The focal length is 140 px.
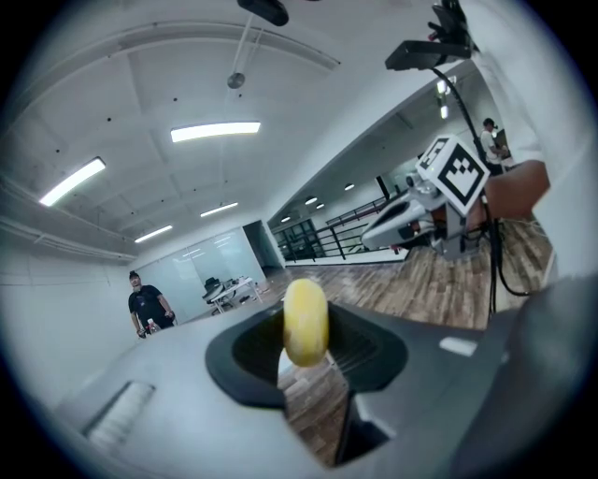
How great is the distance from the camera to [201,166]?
293.1cm

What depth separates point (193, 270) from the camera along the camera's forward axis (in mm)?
4111

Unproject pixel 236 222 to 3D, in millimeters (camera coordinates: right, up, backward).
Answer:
(-2504, 544, -5186)

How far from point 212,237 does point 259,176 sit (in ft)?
9.129

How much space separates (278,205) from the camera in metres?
4.475

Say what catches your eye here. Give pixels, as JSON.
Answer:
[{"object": "soap", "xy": [306, 322]}]

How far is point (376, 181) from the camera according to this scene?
7732 millimetres

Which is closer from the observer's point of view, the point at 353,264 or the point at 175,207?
the point at 353,264

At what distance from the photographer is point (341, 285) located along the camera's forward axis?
2300mm

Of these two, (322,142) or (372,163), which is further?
(372,163)

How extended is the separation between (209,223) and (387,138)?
7.915 m

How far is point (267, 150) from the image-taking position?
3426mm

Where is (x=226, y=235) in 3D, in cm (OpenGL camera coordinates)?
(-282.6, 3.1, -496.7)

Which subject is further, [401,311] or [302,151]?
[302,151]

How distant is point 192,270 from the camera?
4077mm

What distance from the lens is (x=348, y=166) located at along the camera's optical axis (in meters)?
5.952

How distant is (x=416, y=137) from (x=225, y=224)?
9491 mm

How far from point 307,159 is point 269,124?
116.5 cm
